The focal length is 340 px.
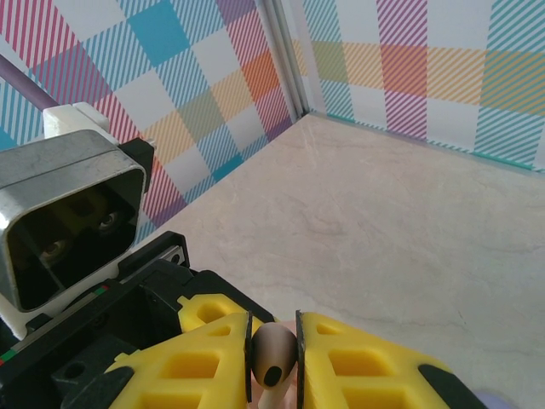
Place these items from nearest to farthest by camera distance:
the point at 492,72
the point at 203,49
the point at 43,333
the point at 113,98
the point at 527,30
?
the point at 43,333 → the point at 527,30 → the point at 492,72 → the point at 113,98 → the point at 203,49

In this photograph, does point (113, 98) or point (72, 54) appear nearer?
point (72, 54)

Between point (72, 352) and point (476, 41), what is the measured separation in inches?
22.63

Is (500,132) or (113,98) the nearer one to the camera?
(500,132)

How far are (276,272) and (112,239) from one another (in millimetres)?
419

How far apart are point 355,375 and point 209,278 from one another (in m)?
0.085

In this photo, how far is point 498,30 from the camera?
0.436 meters

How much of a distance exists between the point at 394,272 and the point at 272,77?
54.7cm

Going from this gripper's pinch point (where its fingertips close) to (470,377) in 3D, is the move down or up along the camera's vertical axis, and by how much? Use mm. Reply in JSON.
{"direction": "down", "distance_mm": 142}

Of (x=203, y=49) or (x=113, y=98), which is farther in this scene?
(x=203, y=49)

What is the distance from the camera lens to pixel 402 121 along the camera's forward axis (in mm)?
652

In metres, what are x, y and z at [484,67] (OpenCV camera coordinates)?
(0.311, -0.199, 0.478)

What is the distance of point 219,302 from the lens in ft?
0.440

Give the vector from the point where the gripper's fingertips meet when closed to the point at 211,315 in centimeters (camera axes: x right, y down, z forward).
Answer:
(-2.4, 0.9, 3.9)

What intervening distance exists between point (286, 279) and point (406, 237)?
186 millimetres

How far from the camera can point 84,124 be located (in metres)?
0.118

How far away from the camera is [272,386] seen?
0.085 meters

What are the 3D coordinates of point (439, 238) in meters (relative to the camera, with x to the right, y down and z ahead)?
(0.240, 0.045, 0.466)

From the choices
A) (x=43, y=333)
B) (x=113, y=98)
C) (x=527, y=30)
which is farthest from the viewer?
(x=113, y=98)

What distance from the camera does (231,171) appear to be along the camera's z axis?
32.39 inches

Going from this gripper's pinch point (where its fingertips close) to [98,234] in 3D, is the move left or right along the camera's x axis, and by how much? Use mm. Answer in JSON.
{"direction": "left", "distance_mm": 53}

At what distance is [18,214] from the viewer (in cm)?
7.3

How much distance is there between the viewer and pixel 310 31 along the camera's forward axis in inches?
27.16

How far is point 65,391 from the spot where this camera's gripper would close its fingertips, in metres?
0.069

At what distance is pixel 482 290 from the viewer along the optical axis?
1.307 feet

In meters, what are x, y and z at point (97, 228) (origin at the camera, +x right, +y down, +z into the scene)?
(-0.051, 0.007, 0.099)

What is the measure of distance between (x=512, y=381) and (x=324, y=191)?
14.58 inches
